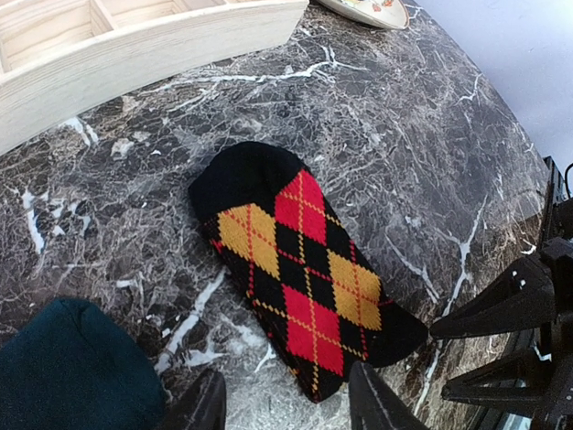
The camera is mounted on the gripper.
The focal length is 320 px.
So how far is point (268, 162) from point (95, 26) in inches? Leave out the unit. 6.7
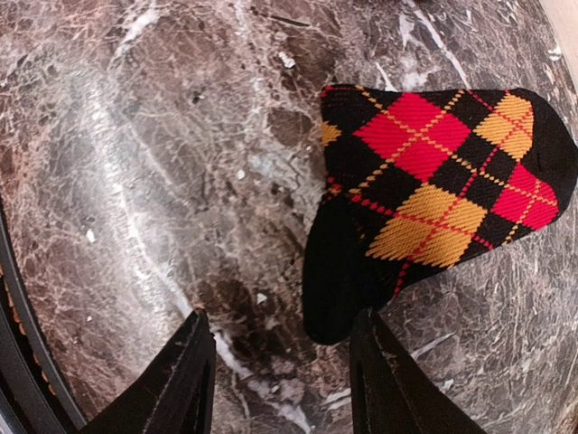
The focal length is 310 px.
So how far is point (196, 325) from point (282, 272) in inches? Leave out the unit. 2.1
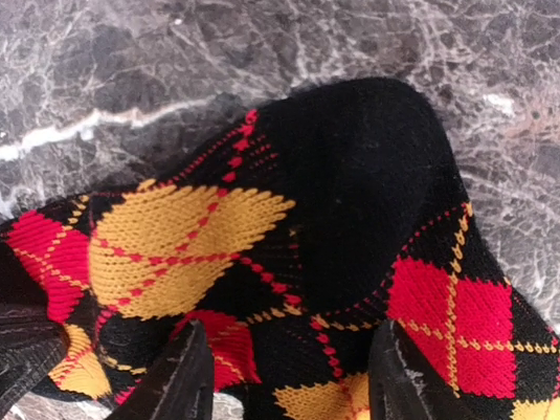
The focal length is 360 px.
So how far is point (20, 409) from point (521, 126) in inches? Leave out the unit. 9.6
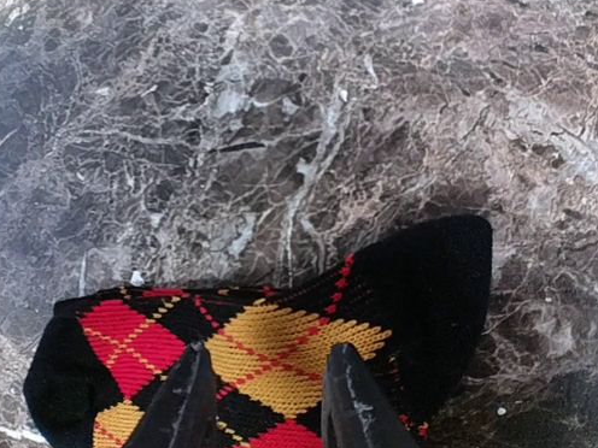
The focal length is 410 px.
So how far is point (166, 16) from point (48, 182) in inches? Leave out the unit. 3.8
